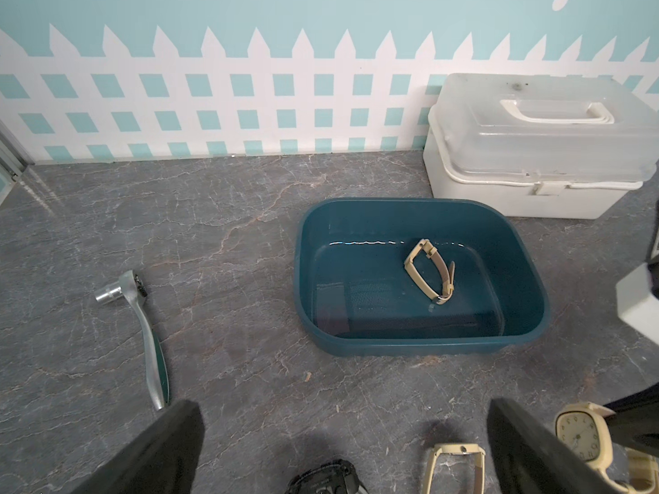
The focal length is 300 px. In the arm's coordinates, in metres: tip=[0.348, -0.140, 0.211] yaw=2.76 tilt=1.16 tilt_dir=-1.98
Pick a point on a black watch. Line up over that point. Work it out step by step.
Black watch: pixel (321, 491)
Going straight down, the gripper lands at: (328, 472)
Offset right in the image ≈ -0.004 m
Offset up in the image ≈ -0.010 m
Image right, in the arm's axes = (cos(yaw), sin(yaw)) = (cos(2.76), sin(2.76)) = (-0.928, 0.372)
Image up, in the arm's axes = (-sin(yaw), cos(yaw)) = (-0.372, -0.928)
Move = offset right × image right + offset up × image up = -0.004 × (-0.928, 0.372) + (-0.010) × (-0.372, -0.928) = (0.007, 0.008) m
Target = tip + move = (0.348, -0.140) + (0.007, 0.008) = (0.355, -0.132) m
Distance to move = √(0.007² + 0.008²) = 0.011 m
Lined up before moving (within 0.02 m)? 0.011 < 0.02, so yes
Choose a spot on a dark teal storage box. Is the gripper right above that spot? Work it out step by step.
Dark teal storage box: pixel (372, 349)
Going straight down, the gripper lands at: (328, 472)
Offset right in the image ≈ 0.037 m
Offset up in the image ≈ 0.084 m
Image right, in the arm's axes = (cos(yaw), sin(yaw)) = (cos(2.76), sin(2.76)) = (-0.928, 0.372)
Image up, in the arm's axes = (-sin(yaw), cos(yaw)) = (-0.372, -0.928)
Move = offset right × image right + offset up × image up = 0.037 × (-0.928, 0.372) + 0.084 × (-0.372, -0.928) = (-0.066, -0.064) m
Target = tip + move = (0.348, -0.140) + (-0.066, -0.064) = (0.282, -0.204) m
Distance to move = √((-0.066)² + (-0.064)²) = 0.092 m
Lined up (within 0.02 m)? 0.092 ≥ 0.02, so no
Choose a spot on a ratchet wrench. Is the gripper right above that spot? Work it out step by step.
Ratchet wrench: pixel (152, 353)
Going straight down, the gripper lands at: (328, 472)
Offset right in the image ≈ -0.166 m
Offset up in the image ≈ 0.087 m
Image right, in the arm's axes = (cos(yaw), sin(yaw)) = (cos(2.76), sin(2.76)) = (-0.928, 0.372)
Image up, in the arm's axes = (-sin(yaw), cos(yaw)) = (-0.372, -0.928)
Move = offset right × image right + offset up × image up = -0.166 × (-0.928, 0.372) + 0.087 × (-0.372, -0.928) = (0.122, -0.142) m
Target = tip + move = (0.348, -0.140) + (0.122, -0.142) = (0.470, -0.282) m
Distance to move = √(0.122² + (-0.142)²) = 0.187 m
Lined up (within 0.02 m)? 0.187 ≥ 0.02, so no
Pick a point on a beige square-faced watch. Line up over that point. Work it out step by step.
Beige square-faced watch: pixel (576, 430)
Going straight down, the gripper lands at: (328, 472)
Offset right in the image ≈ 0.169 m
Offset up in the image ≈ 0.018 m
Image right, in the arm's axes = (cos(yaw), sin(yaw)) = (cos(2.76), sin(2.76)) = (-0.928, 0.372)
Image up, in the arm's axes = (-sin(yaw), cos(yaw)) = (-0.372, -0.928)
Move = offset right × image right + offset up × image up = 0.169 × (-0.928, 0.372) + 0.018 × (-0.372, -0.928) = (-0.164, 0.046) m
Target = tip + move = (0.348, -0.140) + (-0.164, 0.046) = (0.184, -0.094) m
Distance to move = √((-0.164)² + 0.046²) = 0.170 m
Lined up before moving (within 0.02 m)? 0.170 ≥ 0.02, so no
